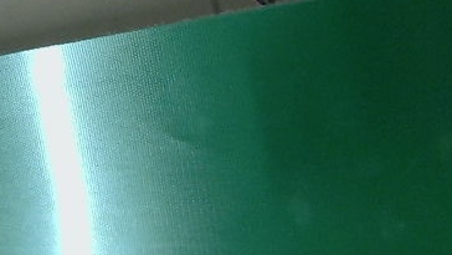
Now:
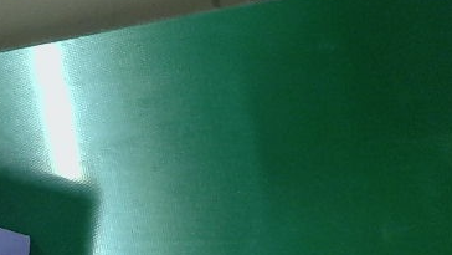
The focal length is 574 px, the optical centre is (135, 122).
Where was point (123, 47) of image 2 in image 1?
[126, 51]
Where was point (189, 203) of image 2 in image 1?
[190, 205]
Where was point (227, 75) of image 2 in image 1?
[228, 79]
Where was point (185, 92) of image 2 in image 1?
[186, 96]
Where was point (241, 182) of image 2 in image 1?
[241, 185]
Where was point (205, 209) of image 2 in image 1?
[206, 211]
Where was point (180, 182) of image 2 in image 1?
[181, 184]
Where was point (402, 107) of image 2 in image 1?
[400, 112]
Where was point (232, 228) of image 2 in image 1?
[233, 230]
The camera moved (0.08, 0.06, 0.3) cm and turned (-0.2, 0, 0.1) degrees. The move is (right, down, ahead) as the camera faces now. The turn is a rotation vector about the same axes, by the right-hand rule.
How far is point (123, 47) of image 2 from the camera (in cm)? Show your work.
Same point in image 1: (126, 51)
Lens distortion: small
Corrected for the turn = (126, 51) rotated by (0.2, 0, -0.1) degrees = (126, 49)
Disparity in x = 126 - 123 = 3 px, too small to triangulate
Estimated depth ≈ 20.2 cm
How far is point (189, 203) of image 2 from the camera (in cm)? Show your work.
Same point in image 1: (190, 205)
Lens distortion: small
Corrected for the turn = (190, 205) rotated by (0.2, 0, -0.1) degrees = (190, 203)
Disparity in x = 190 - 189 = 1 px, too small to triangulate
Estimated depth ≈ 20.2 cm
